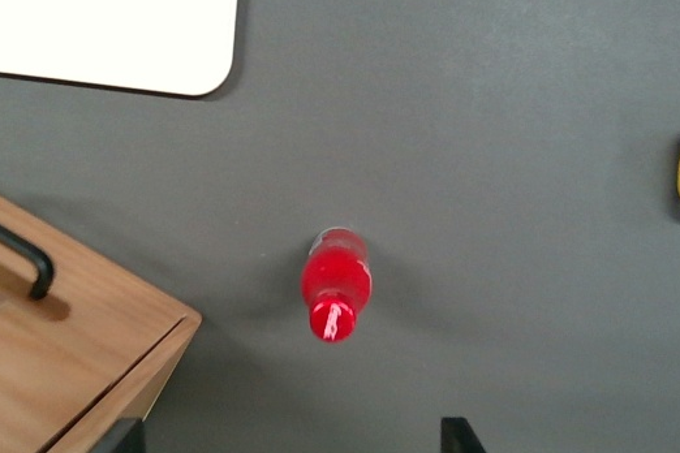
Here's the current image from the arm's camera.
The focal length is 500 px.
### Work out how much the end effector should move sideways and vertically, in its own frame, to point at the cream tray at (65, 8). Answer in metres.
Left: 0.212 metres, up: 0.231 metres.

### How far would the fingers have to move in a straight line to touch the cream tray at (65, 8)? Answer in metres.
0.440 metres.

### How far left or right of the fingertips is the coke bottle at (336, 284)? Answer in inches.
Right: 0.8 inches.

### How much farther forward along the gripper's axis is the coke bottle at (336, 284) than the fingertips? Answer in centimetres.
17.8 centimetres.

